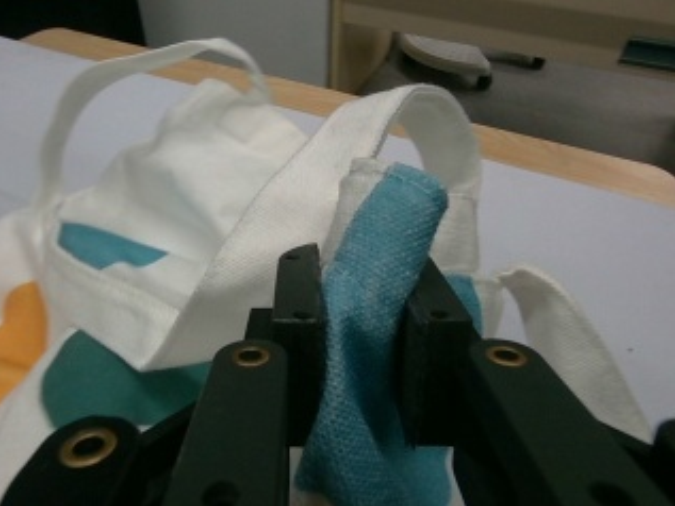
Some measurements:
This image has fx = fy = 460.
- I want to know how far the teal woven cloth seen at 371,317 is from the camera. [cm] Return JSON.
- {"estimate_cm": 8.5}
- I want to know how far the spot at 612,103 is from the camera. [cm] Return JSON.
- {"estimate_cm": 174.4}
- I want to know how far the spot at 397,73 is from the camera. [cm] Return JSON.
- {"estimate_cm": 188.4}
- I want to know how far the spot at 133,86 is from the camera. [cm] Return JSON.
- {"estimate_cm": 47.9}
